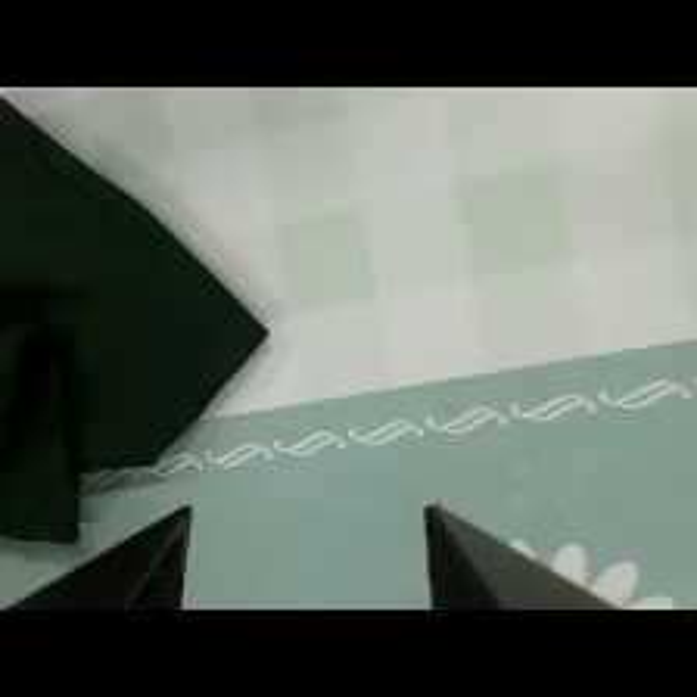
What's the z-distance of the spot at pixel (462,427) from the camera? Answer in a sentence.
The camera sees the spot at pixel (462,427) at a depth of 306 mm.
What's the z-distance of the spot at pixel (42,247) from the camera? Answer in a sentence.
The camera sees the spot at pixel (42,247) at a depth of 337 mm.
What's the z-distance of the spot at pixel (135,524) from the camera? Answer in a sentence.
The camera sees the spot at pixel (135,524) at a depth of 352 mm.
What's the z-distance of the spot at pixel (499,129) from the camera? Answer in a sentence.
The camera sees the spot at pixel (499,129) at a depth of 286 mm.
